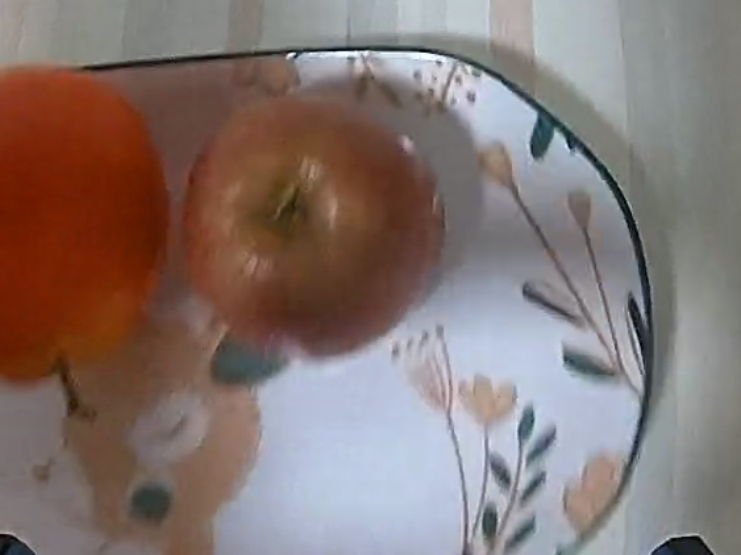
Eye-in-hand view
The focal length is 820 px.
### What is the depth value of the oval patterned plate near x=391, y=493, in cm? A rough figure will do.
22 centimetres

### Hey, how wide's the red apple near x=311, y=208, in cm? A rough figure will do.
6 centimetres

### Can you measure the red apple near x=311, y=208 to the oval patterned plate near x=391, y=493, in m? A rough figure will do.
0.09 metres

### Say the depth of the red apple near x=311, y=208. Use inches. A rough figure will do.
7 inches

